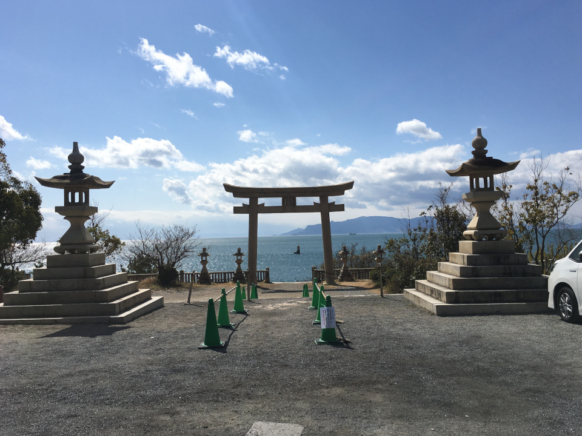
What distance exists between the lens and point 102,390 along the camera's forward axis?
421cm

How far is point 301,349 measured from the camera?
18.7ft

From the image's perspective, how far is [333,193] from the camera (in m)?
17.8

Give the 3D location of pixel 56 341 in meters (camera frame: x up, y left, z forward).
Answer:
(-2.00, 3.81, 6.56)

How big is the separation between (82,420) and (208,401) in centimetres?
107

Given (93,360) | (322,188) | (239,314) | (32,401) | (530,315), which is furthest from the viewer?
(322,188)

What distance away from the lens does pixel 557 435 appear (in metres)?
2.99

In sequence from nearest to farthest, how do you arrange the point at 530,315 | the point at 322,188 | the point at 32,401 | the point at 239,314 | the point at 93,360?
1. the point at 32,401
2. the point at 93,360
3. the point at 530,315
4. the point at 239,314
5. the point at 322,188

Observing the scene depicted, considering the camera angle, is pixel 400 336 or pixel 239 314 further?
pixel 239 314

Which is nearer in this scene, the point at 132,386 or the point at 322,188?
the point at 132,386

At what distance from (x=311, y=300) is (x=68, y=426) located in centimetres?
795

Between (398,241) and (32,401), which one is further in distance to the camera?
(398,241)

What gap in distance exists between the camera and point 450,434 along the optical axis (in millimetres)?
3071

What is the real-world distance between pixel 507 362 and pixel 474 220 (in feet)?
16.7

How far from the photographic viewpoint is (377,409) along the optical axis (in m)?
3.57

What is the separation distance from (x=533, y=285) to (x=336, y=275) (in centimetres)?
1296

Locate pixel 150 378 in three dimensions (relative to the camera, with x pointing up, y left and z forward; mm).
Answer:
(-1816, 1588, 4555)

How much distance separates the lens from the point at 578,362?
471 cm

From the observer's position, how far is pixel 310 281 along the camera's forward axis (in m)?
20.3

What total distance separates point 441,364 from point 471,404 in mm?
1208

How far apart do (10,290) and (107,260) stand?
42.3ft

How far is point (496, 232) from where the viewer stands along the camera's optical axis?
8997 millimetres

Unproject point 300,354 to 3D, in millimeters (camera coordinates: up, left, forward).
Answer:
(-1850, -129, 5439)
